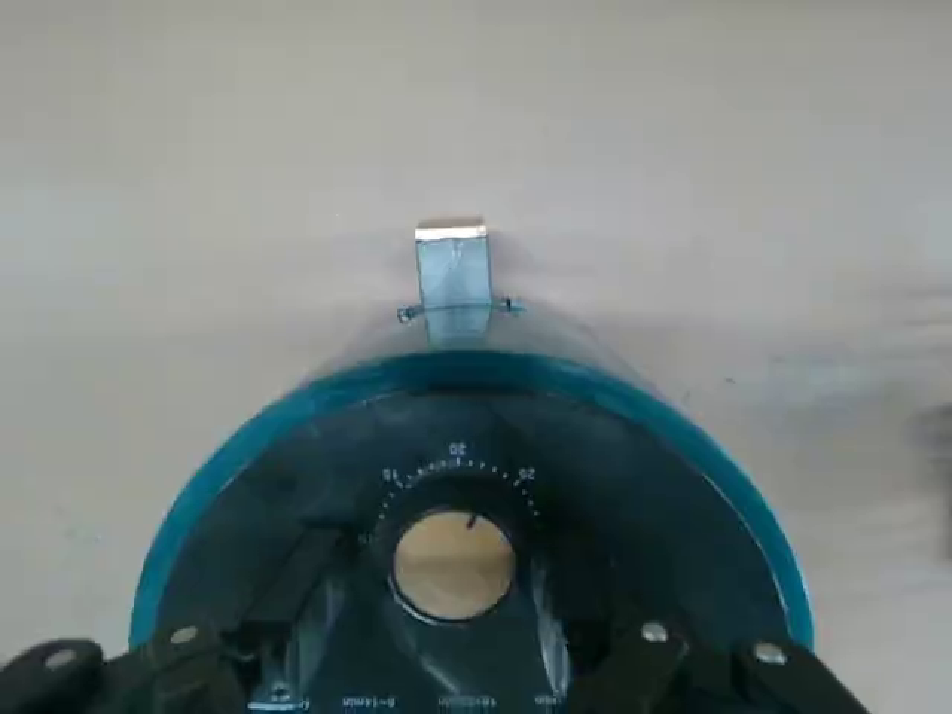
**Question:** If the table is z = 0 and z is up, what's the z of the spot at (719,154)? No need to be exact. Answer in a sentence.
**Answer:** The spot at (719,154) is 0 cm above the table.

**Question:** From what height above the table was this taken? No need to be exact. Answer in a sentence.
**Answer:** The camera is 42 cm above the table.

